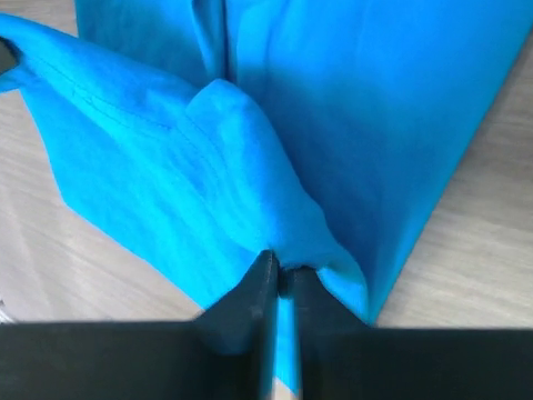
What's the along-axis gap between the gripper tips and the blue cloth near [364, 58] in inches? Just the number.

2

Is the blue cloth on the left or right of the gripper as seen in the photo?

right

